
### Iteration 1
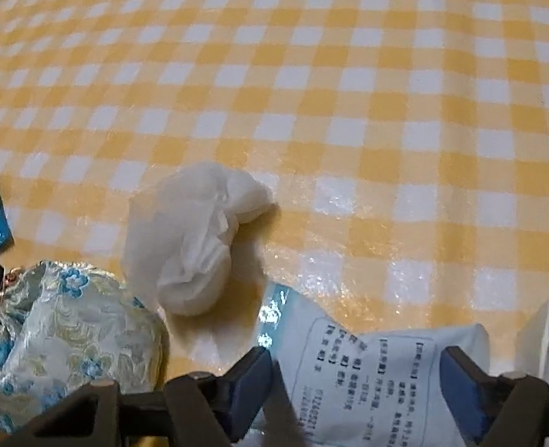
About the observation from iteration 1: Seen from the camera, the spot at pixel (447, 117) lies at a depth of 22.0 cm.

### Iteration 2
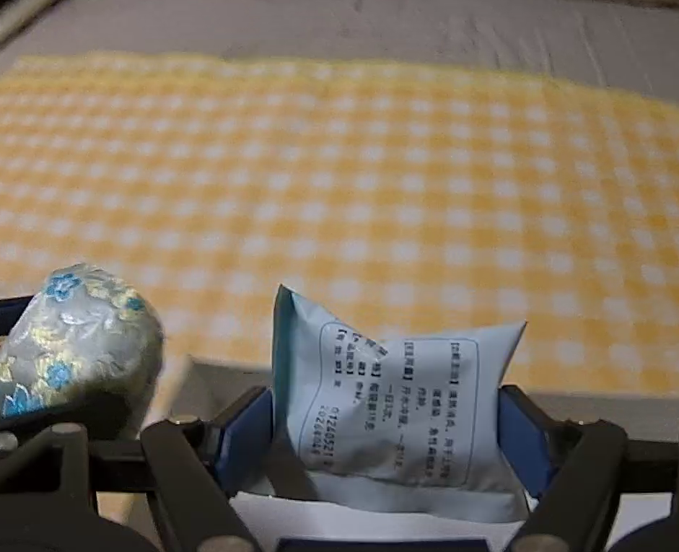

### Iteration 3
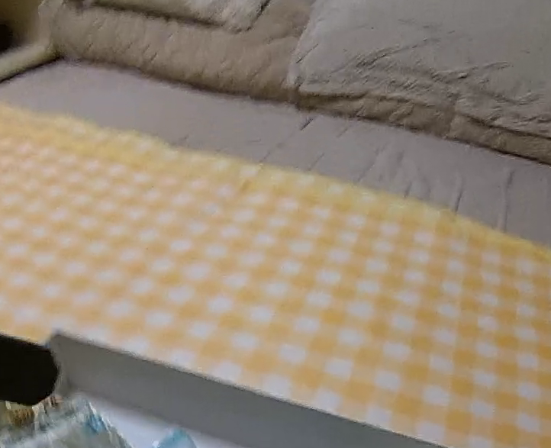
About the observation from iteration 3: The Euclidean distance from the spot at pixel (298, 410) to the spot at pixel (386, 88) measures 72.9 cm.
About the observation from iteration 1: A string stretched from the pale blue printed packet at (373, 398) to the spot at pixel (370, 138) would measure 14.2 cm.
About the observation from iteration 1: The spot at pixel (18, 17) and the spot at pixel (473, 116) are 43.6 cm apart.
